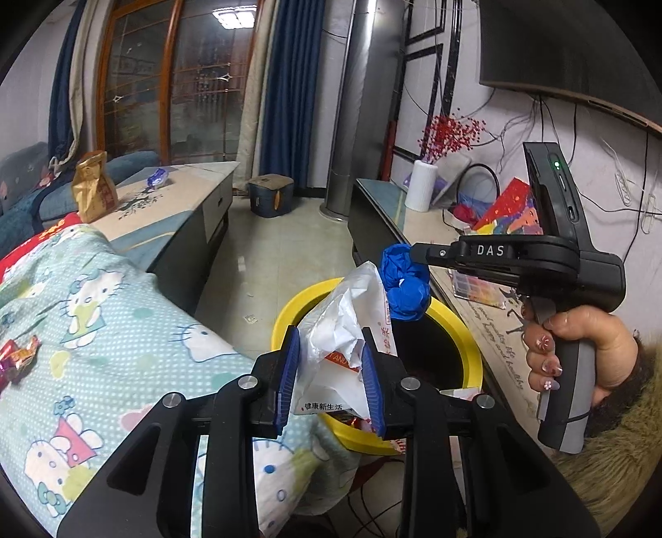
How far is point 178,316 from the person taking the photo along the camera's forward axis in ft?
0.743

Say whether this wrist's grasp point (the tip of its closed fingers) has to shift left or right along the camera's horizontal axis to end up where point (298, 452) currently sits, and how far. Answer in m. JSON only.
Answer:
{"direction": "left", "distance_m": 0.022}

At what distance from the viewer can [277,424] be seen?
2.39 inches

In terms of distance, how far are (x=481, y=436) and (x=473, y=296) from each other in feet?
1.795

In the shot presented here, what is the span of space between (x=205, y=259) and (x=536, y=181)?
3.849 feet

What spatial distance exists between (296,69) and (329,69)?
289 millimetres

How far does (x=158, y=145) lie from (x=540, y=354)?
273.2 cm

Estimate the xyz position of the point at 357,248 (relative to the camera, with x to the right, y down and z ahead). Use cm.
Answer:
(13.6, -11.7, 123.4)

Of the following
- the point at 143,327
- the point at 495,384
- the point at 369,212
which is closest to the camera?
the point at 143,327

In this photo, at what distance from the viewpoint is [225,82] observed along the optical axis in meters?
1.631

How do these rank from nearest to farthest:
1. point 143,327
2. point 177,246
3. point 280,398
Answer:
point 280,398 < point 143,327 < point 177,246

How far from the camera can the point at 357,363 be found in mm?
119

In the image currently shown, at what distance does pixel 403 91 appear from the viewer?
1.431m

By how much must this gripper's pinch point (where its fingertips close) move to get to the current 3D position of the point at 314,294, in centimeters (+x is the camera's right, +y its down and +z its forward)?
(-2.1, -0.2, 23.1)

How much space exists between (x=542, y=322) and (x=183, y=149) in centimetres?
263.4

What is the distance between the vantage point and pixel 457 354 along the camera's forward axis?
315mm

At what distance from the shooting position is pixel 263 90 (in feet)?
4.838

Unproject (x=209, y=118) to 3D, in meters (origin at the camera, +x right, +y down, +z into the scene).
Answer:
(-1.084, -1.380, 1.800)

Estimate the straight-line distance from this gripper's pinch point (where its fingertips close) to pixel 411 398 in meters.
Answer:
0.068

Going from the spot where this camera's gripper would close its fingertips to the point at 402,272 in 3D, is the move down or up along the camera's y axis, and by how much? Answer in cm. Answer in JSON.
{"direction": "up", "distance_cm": 3.4}

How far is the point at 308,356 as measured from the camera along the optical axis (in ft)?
0.391

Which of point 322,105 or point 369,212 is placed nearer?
point 369,212

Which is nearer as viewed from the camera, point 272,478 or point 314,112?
point 272,478

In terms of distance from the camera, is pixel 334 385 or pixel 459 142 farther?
pixel 459 142

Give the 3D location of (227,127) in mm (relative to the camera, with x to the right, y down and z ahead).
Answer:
(-915, -1299, 1880)

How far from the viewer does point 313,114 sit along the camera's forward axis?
5.646 feet

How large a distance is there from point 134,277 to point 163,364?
159mm
